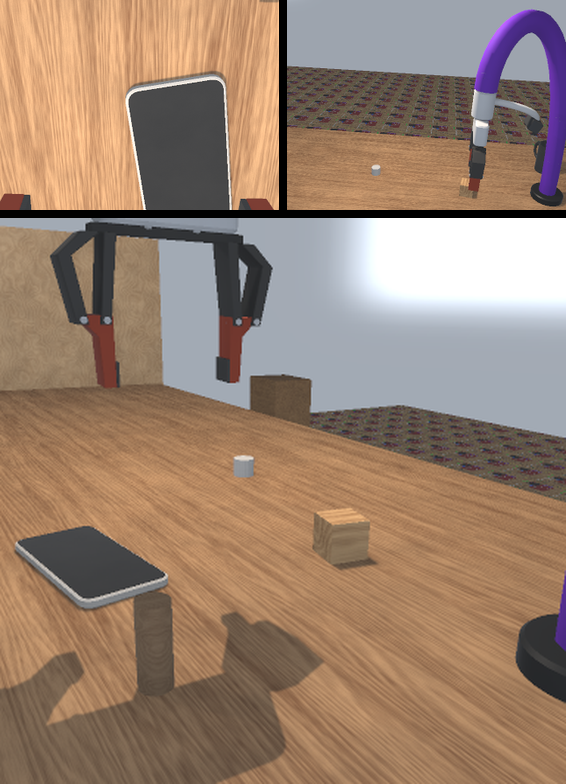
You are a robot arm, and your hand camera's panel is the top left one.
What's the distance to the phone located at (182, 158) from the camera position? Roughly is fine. Approx. 0.33 meters.
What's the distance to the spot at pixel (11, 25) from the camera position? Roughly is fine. Approx. 0.29 meters.
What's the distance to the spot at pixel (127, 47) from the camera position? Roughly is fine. Approx. 0.30 meters.
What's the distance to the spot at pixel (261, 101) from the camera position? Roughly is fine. Approx. 0.33 meters.
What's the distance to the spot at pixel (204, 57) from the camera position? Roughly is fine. Approx. 0.31 meters.
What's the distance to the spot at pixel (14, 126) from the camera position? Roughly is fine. Approx. 0.32 meters.
